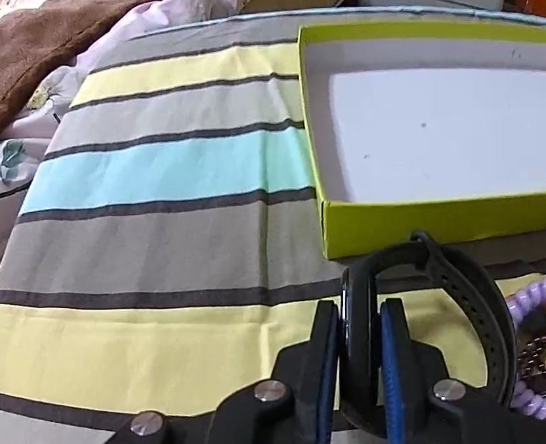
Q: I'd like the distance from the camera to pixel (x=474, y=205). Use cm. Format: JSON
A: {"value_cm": 13.8}
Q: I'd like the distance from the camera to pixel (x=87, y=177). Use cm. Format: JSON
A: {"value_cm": 22.0}
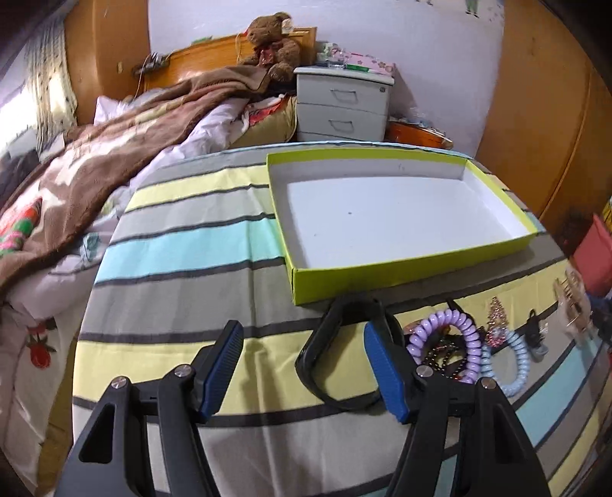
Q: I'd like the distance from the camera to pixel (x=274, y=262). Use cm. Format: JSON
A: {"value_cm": 16.9}
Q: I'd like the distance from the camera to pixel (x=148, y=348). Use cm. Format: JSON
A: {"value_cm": 12.1}
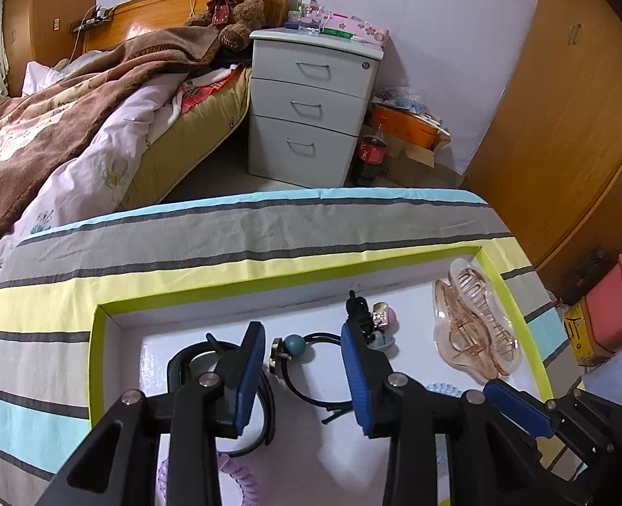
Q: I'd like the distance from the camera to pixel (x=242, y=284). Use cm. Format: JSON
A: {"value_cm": 13.7}
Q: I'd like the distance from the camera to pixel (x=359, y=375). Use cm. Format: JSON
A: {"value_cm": 8.2}
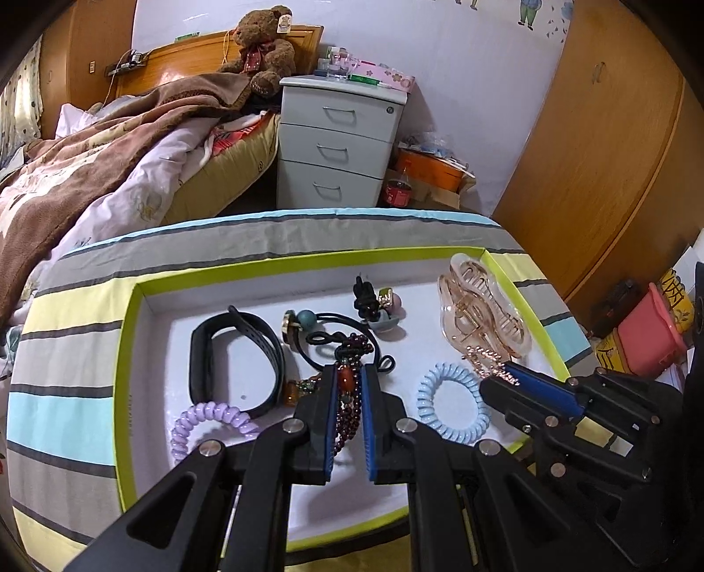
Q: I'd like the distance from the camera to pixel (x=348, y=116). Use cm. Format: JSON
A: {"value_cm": 70.1}
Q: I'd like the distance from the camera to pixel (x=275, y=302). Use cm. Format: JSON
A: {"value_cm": 18.0}
